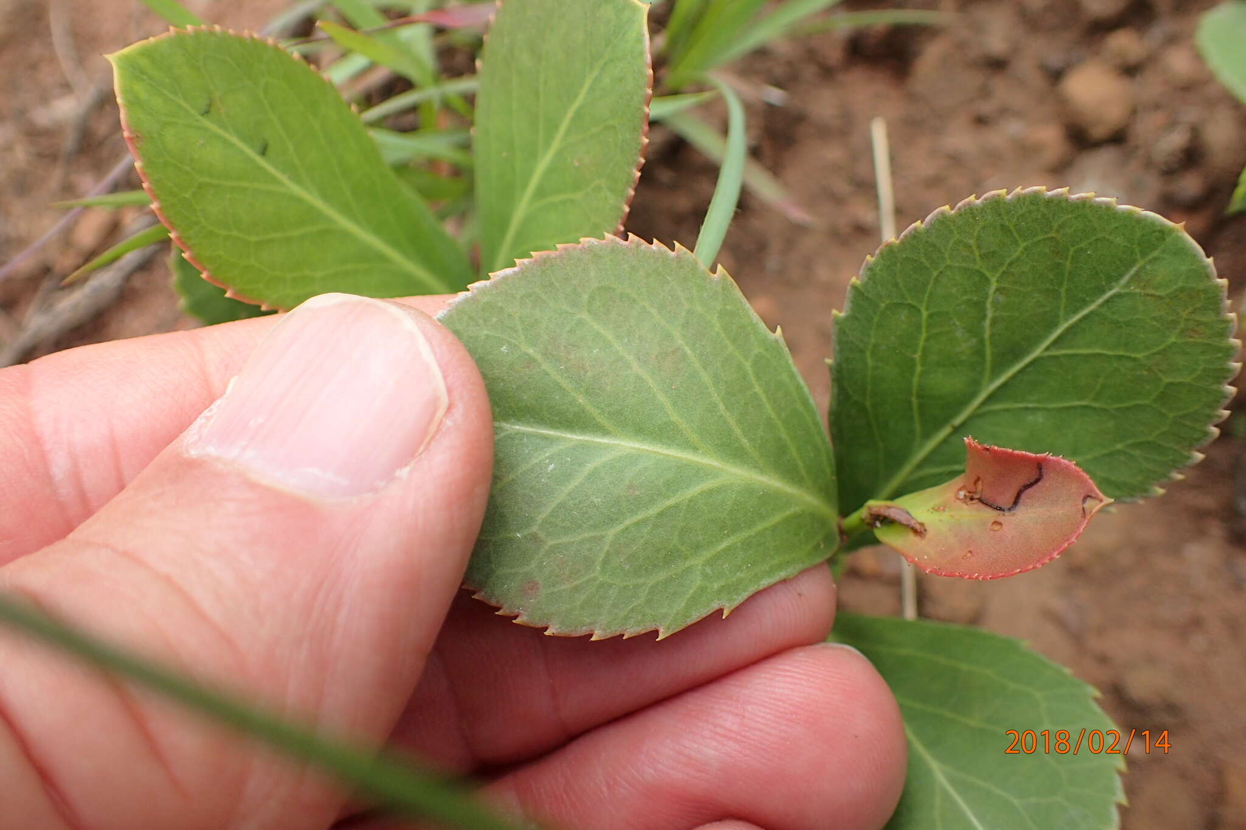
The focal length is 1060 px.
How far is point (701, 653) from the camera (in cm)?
9.7
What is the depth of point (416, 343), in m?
0.077
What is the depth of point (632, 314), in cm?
8.2
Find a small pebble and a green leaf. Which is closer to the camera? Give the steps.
Small pebble: pixel (1097, 100), depth ≈ 12.5 cm
Green leaf: pixel (1029, 345), depth ≈ 8.5 cm
Compare the depths: 8.5 < 12.5
Answer: green leaf
